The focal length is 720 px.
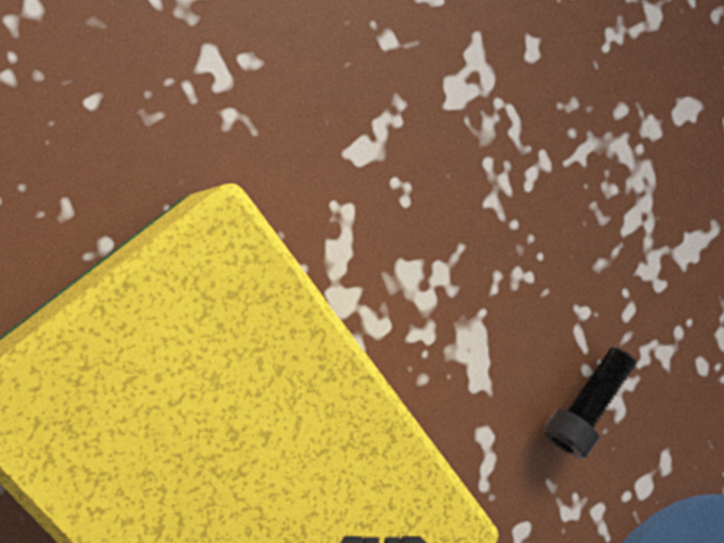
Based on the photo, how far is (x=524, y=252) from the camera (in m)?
0.189

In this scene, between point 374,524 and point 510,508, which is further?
point 510,508

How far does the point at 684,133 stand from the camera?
21.2cm

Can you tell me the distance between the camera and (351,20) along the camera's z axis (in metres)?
0.166

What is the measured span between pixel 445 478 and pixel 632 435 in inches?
3.56

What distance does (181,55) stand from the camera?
15.0 centimetres

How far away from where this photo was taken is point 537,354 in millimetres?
192

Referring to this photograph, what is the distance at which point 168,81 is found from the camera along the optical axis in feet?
0.489

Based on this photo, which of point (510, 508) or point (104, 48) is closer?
point (104, 48)

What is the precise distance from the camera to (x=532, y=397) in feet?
0.630

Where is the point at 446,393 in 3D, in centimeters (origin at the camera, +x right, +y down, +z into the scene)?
(2.1, 3.0, 18.1)

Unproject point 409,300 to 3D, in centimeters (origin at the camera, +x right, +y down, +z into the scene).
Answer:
(1.1, 0.7, 17.5)

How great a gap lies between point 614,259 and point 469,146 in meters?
0.055

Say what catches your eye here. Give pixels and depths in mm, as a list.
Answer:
- bolt (590, 406): 189 mm
- sponge (206, 419): 119 mm

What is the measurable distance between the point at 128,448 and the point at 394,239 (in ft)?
0.270

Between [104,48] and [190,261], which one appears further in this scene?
[104,48]

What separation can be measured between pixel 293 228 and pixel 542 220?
69 mm

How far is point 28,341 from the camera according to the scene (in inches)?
4.26
